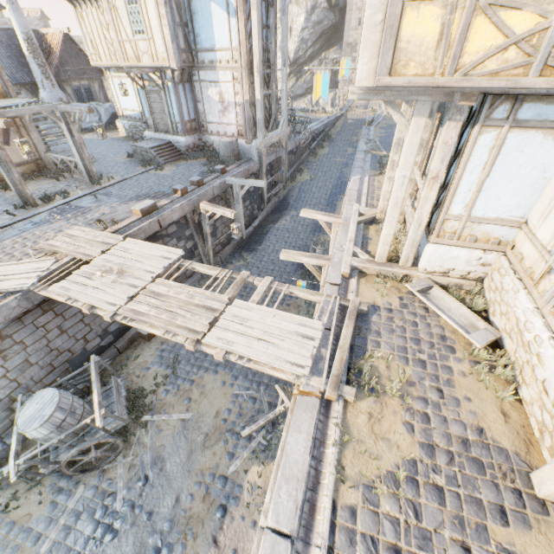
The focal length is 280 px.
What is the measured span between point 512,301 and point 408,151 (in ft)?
11.4

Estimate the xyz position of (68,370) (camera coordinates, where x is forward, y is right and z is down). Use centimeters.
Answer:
(799, -601, 268)

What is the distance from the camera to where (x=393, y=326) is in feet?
18.9

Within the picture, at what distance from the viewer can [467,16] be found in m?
3.74

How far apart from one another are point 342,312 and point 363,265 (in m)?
1.60

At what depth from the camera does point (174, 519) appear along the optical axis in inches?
234

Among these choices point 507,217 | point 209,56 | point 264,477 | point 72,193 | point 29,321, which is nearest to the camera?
point 507,217

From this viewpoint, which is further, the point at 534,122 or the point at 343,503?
the point at 534,122

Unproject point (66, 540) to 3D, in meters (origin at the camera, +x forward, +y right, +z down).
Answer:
(5.70, -4.34, 5.42)

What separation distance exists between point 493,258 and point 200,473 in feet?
27.2

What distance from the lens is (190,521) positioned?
591cm

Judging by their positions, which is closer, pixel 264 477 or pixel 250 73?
pixel 264 477

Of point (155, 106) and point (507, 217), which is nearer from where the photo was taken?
point (507, 217)

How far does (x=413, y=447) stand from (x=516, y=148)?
537cm

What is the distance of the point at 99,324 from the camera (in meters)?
8.61

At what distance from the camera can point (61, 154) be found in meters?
16.2

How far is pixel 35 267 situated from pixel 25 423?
373cm

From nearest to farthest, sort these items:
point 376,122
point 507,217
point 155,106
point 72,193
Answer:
point 507,217 → point 72,193 → point 155,106 → point 376,122

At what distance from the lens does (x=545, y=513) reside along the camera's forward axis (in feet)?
11.2

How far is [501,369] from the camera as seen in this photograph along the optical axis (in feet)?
15.6

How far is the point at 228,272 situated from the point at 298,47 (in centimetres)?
4466

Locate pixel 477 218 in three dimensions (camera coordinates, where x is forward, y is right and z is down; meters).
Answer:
(5.79, 4.19, -1.22)

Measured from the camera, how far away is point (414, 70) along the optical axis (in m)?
4.25
